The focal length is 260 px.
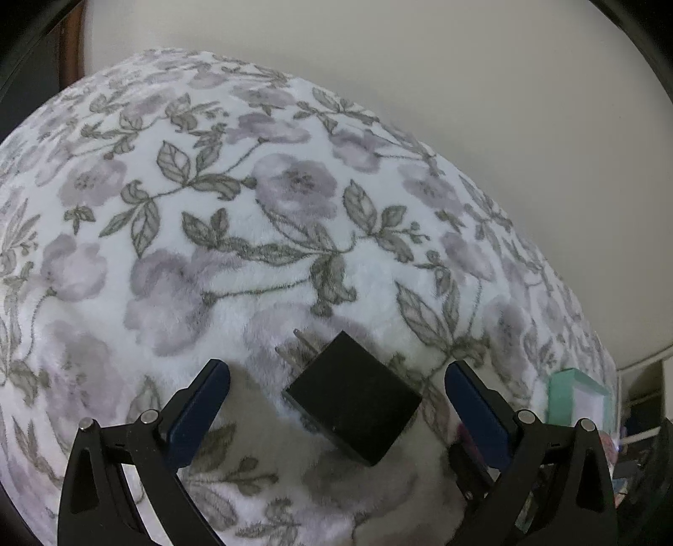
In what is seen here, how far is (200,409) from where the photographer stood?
7.9 cm

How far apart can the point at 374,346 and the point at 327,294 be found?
0.131ft

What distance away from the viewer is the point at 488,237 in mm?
235

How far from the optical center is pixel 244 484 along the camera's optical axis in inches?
3.52

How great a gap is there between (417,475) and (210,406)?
0.120m

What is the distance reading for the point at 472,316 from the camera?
178 mm

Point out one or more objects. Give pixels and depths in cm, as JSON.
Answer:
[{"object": "floral blanket", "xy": [295, 126], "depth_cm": 20.4}, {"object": "black plug adapter", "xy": [356, 401], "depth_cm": 9.9}]

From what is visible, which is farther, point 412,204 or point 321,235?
point 412,204

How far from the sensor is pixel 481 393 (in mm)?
78

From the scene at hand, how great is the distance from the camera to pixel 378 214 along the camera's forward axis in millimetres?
186

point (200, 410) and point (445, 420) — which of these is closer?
point (200, 410)

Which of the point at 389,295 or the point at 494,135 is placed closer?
the point at 389,295

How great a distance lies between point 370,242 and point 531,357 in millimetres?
191

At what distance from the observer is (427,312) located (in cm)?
16.5

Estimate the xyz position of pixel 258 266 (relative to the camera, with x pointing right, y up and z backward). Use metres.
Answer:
(-0.042, 0.012, -0.138)

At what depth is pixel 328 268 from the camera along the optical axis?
153mm

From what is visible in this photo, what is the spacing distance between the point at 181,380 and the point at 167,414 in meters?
0.038

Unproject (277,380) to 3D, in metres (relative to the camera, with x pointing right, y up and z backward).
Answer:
(-0.028, -0.044, -0.117)
